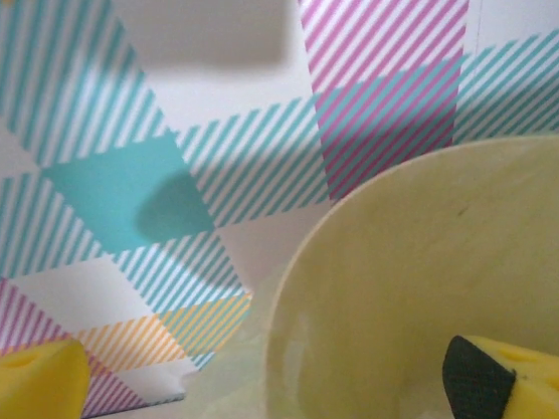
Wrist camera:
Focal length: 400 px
Q1. Ranking the spot at (424, 68) and the spot at (497, 374) by distance from the camera, which comes out farther?
A1. The spot at (424, 68).

Q2. Is the gap between the camera and the spot at (52, 348) smaller than 4 cm?
A2. No.

Q3. From the camera's point of view, how much farther is the spot at (200, 265) than the spot at (432, 203)? (in cm)
A3. About 7.0 cm.

Q4. Give me the range from the camera to the spot at (265, 126). (in cm)
A4. About 24.3 cm.

Q5. how far between the spot at (497, 374) and the spot at (265, 126)
(in cm)
A5. About 19.3 cm.

Q6. The spot at (540, 28) is how far from the spot at (432, 203)? (in cm)
A6. About 11.2 cm.

Q7. Tell me if the spot at (540, 28) is nearer to the camera than 10 cm.
A7. No.

